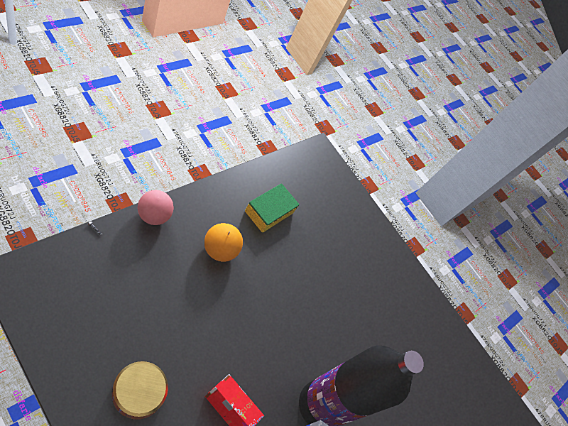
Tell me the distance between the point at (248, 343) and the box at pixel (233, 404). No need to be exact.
0.15m
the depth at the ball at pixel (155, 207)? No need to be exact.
0.96m
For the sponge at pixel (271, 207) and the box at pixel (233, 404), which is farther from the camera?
The sponge
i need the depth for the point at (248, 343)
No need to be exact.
0.96m
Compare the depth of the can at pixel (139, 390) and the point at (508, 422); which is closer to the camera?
The can at pixel (139, 390)
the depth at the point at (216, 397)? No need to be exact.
0.85m
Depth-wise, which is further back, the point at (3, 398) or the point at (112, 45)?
The point at (112, 45)
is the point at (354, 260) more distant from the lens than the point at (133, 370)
Yes
